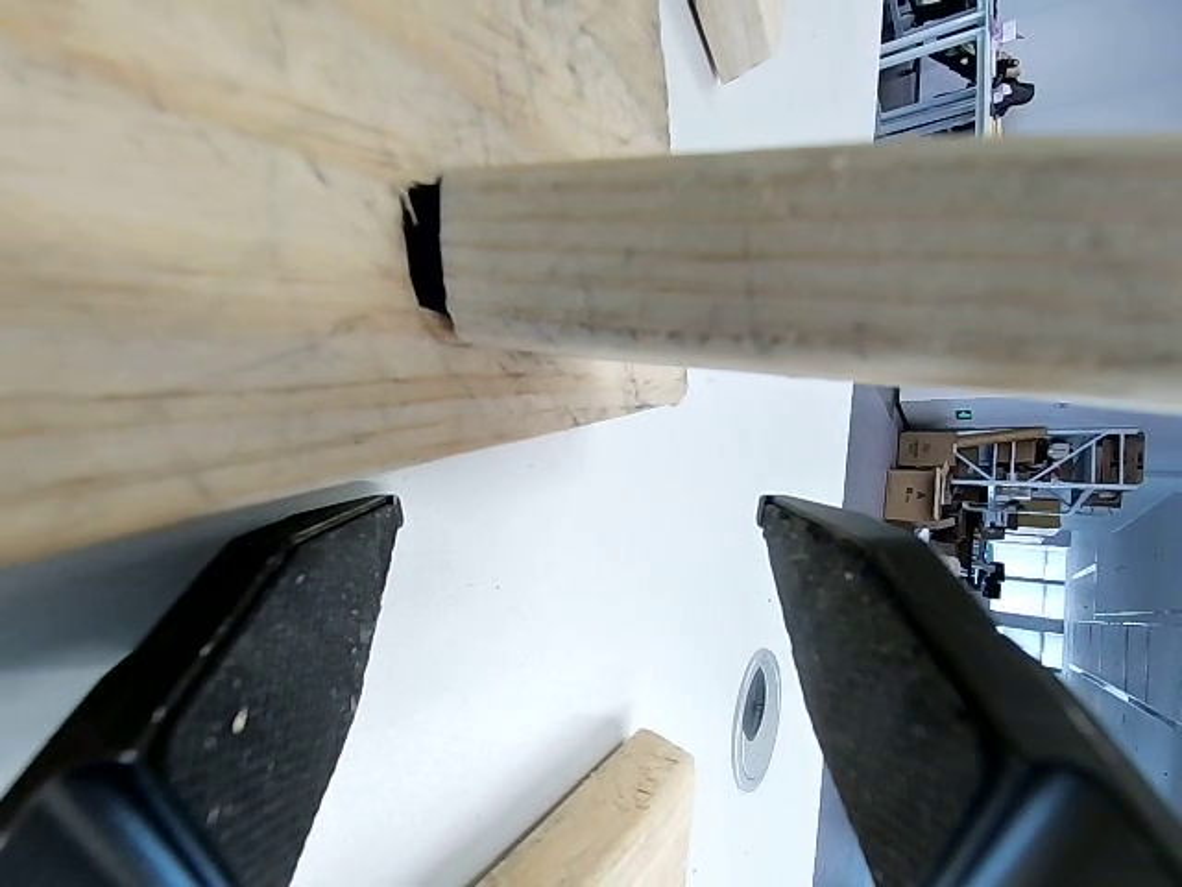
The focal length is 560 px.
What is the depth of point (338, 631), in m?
0.077
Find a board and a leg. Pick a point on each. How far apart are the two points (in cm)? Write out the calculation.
Board: pixel (242, 224), depth: about 5.3 cm
Leg: pixel (813, 268), depth: about 5.3 cm
Offset in the image plane: about 5.4 cm
Depth offset = 5.3 - 5.3 = 0.0 cm
Total distance = sqrt(offset in the image plane^2 + depth offset^2) = sqrt(5.4^2 + 0.0^2) = 5.4 cm
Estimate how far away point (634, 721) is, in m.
0.161
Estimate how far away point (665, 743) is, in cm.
15.4
